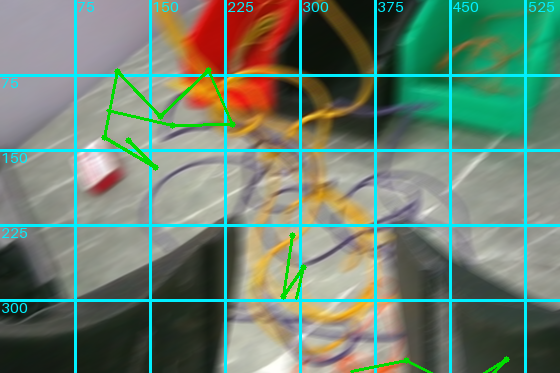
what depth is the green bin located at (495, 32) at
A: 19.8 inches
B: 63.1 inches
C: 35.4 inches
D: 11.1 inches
A: 19.8 inches
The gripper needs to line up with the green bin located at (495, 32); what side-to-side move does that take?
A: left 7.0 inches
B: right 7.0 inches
B: right 7.0 inches
